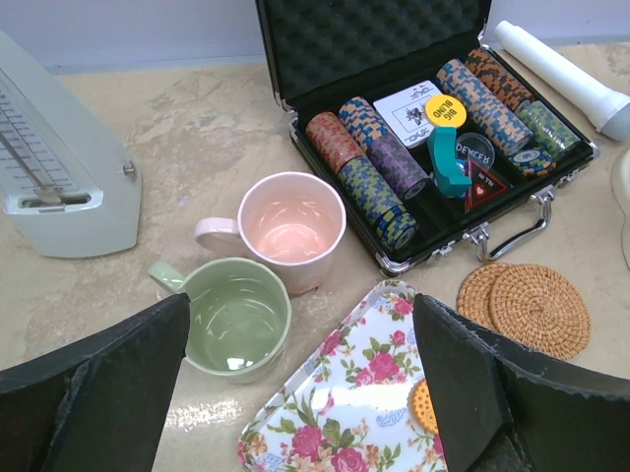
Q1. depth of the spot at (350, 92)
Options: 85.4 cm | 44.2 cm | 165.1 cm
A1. 44.2 cm

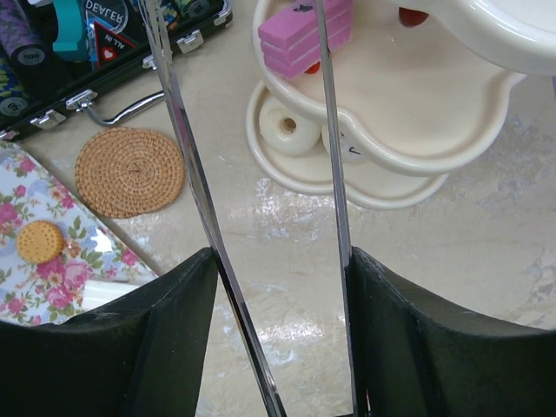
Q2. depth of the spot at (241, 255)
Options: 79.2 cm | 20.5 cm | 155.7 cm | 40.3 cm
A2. 40.3 cm

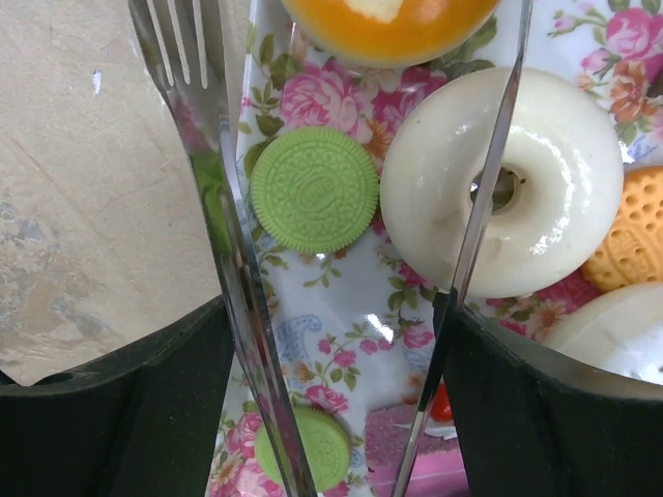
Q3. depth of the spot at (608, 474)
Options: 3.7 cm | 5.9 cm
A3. 5.9 cm

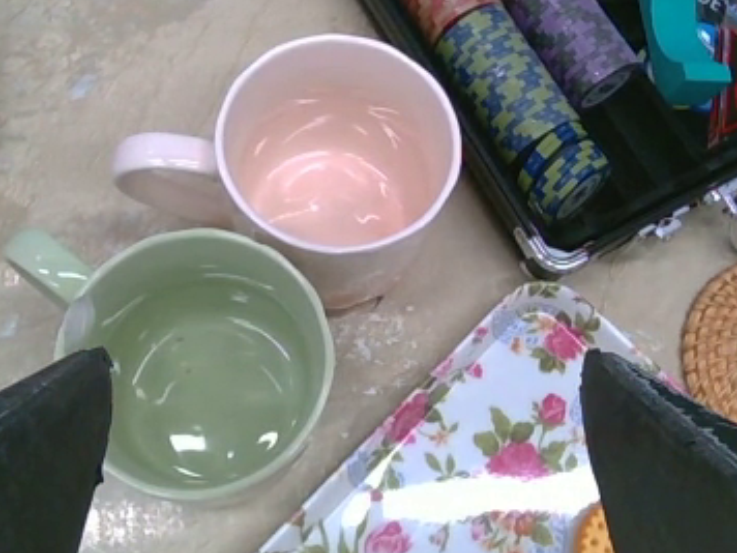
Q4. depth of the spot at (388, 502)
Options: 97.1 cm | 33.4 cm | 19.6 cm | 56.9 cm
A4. 33.4 cm

